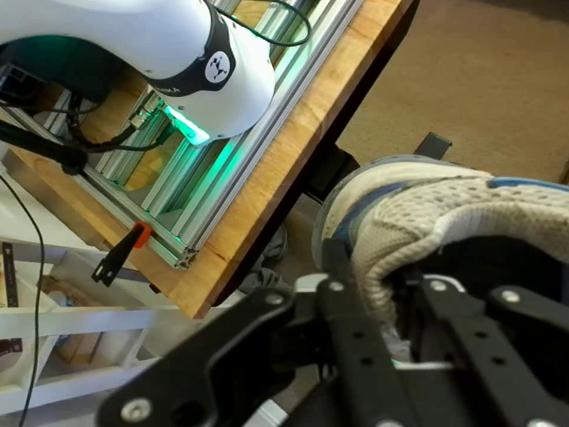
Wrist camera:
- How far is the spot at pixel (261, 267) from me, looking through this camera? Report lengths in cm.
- About 146.7 cm from the camera.
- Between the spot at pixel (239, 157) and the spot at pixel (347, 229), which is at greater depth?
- Looks like the spot at pixel (239, 157).
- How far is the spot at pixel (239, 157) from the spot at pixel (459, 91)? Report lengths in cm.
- Looks like 105.0 cm.
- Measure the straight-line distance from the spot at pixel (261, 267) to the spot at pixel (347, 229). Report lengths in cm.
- 131.8 cm or so.
